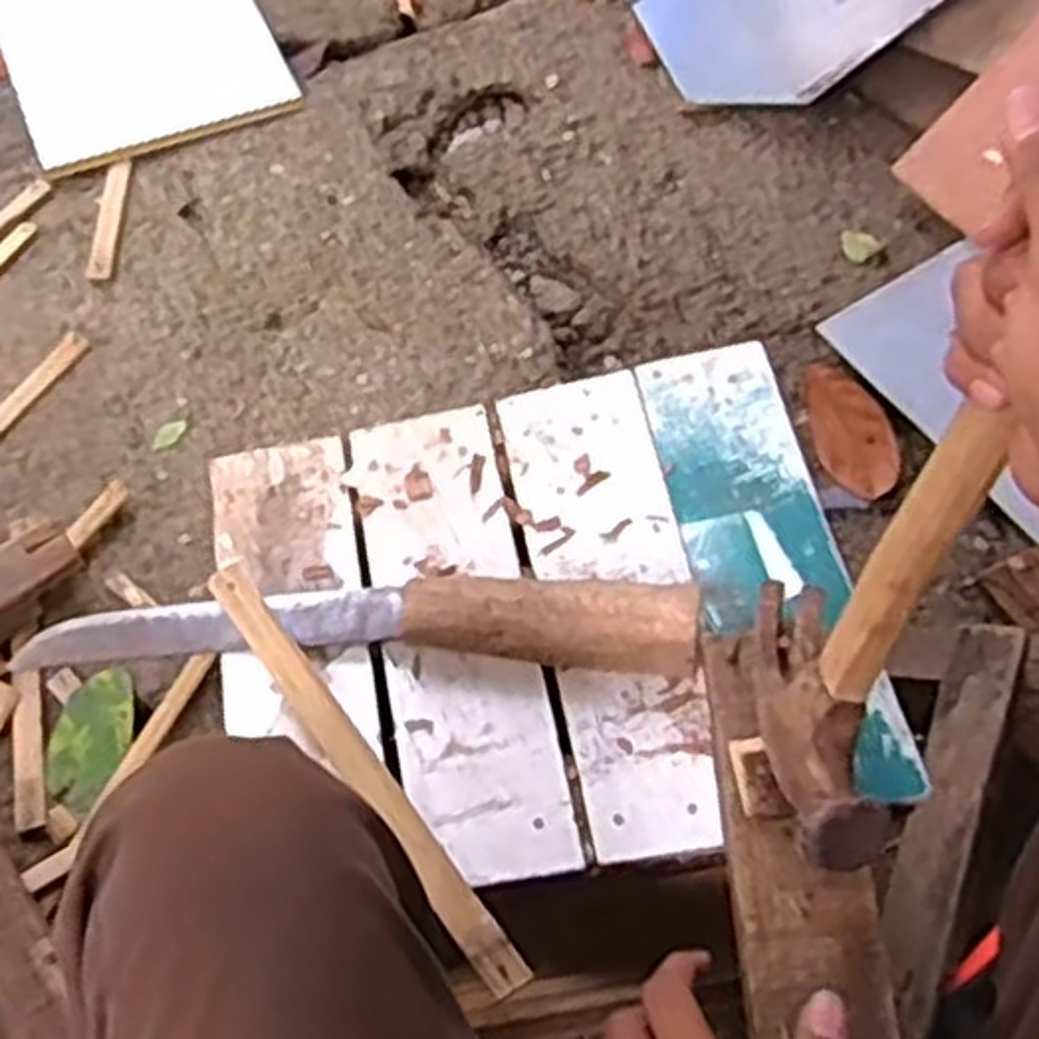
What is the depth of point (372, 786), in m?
0.628
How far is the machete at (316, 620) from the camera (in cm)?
66.9
